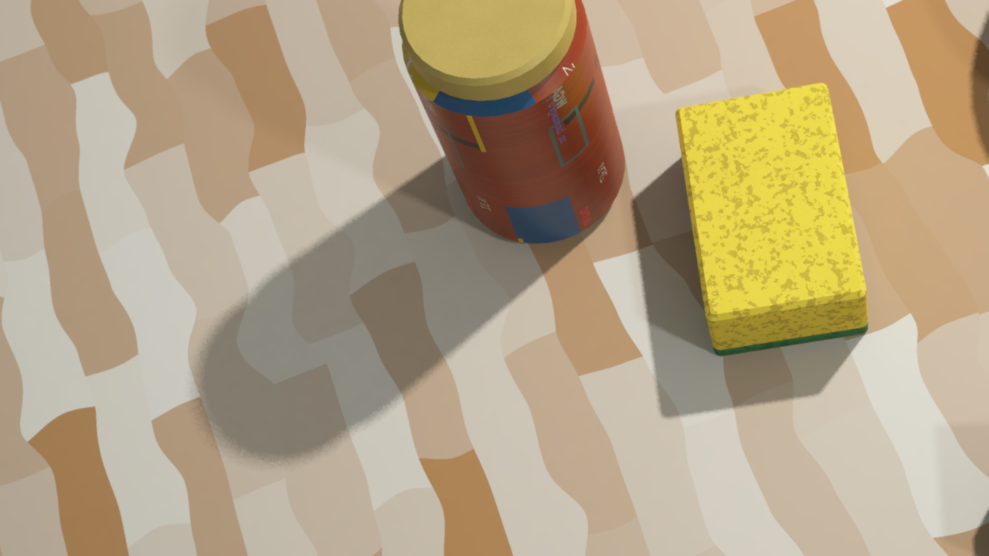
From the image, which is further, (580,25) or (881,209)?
(881,209)

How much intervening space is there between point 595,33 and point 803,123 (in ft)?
0.396

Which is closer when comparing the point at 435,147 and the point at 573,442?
the point at 573,442

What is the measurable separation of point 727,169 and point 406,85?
0.536 feet

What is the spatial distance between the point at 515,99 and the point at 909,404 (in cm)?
19.8

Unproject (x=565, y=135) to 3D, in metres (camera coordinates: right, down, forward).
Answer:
(0.027, -0.054, 0.760)

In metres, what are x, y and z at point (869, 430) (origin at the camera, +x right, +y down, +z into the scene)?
(0.145, 0.059, 0.779)

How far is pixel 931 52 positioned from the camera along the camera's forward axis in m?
0.840

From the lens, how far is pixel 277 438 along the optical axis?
2.704 ft

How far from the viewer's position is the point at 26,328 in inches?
34.14

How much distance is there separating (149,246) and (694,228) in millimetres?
244

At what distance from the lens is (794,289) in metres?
0.766

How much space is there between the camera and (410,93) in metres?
0.879

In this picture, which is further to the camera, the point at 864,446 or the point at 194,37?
the point at 194,37

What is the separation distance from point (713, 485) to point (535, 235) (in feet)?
0.416

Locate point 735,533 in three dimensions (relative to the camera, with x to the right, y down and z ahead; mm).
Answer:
(93, 98, 772)

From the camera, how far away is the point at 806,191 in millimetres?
781

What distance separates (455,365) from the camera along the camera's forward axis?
82.3 centimetres

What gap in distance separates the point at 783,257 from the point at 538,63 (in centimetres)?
13.0

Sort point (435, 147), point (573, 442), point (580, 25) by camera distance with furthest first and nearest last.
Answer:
1. point (435, 147)
2. point (573, 442)
3. point (580, 25)

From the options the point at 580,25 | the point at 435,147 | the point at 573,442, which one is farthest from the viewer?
the point at 435,147

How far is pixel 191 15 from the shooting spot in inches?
36.12

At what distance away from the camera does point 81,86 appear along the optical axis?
2.995ft
